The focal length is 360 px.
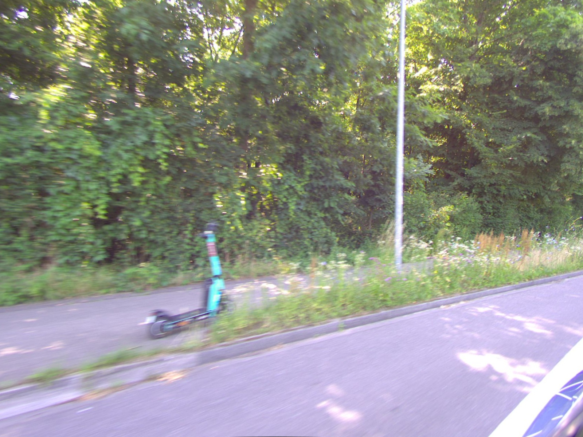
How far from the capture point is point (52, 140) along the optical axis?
654 cm

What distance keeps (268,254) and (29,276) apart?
5079mm

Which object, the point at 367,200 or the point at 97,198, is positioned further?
the point at 367,200

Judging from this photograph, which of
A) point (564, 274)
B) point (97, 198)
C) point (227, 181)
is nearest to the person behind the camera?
point (97, 198)

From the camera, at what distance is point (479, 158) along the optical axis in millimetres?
18292

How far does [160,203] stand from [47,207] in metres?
2.08

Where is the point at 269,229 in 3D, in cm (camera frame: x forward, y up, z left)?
(1033, -31, 64)

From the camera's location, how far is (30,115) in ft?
21.9

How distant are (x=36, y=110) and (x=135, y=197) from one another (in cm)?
258

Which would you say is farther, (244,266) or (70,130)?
(244,266)

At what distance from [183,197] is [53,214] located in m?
2.73

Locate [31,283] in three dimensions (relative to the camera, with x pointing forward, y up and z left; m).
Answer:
(5.41, -0.97, 4.01)

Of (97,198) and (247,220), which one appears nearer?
(97,198)

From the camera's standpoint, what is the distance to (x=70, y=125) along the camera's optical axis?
21.1 ft

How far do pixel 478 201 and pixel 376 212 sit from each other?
245 inches

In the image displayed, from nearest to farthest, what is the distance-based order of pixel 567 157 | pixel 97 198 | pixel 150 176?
pixel 97 198
pixel 150 176
pixel 567 157

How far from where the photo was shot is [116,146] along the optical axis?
21.8 ft

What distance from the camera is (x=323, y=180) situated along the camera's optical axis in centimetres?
1027

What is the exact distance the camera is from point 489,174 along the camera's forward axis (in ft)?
53.9

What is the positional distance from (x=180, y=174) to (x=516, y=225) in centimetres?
1766

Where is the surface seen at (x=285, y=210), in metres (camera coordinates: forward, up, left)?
(10.04, 0.21, 0.18)

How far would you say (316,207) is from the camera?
10520 millimetres

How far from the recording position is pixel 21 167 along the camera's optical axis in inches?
241
